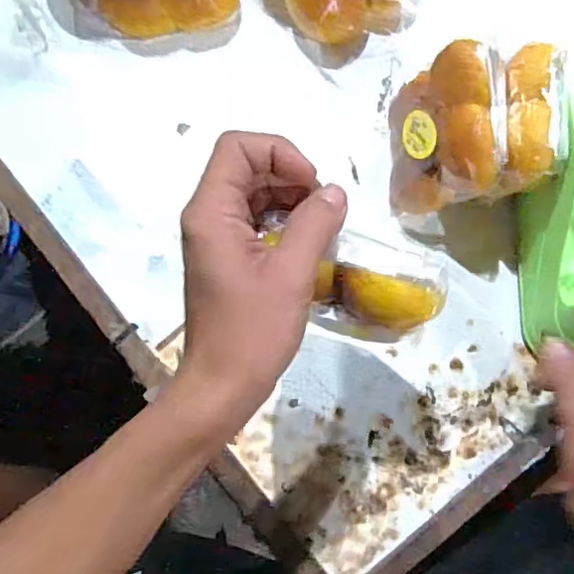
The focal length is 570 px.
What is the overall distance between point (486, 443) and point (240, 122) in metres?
0.319

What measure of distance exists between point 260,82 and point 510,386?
0.312 metres

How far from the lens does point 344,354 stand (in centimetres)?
44.2

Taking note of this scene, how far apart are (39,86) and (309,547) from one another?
0.402 meters

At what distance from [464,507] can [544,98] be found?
0.297 meters

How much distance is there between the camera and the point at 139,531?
0.264 meters

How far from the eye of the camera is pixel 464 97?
37.3 cm

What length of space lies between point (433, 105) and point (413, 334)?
0.169m

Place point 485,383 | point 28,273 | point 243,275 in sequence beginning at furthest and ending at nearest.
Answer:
point 28,273
point 485,383
point 243,275

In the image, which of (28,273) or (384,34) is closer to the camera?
(384,34)

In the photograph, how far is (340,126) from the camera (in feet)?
1.530

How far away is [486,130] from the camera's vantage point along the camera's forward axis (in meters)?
0.363

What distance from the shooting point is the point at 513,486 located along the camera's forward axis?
1.342 feet

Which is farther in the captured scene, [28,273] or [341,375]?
[28,273]

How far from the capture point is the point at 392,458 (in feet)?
1.415

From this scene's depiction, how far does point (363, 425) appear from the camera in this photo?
43.5cm

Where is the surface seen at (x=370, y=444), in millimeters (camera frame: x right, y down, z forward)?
(66, 123, 434)

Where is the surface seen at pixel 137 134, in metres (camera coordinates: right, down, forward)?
(-0.110, -0.115, 0.474)

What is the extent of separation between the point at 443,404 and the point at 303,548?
6.01 inches

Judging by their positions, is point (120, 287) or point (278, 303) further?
point (120, 287)

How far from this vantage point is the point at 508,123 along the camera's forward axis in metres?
0.367

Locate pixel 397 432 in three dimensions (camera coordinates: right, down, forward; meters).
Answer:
(0.087, 0.114, 0.433)

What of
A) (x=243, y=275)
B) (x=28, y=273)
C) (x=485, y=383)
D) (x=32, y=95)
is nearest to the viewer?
(x=243, y=275)
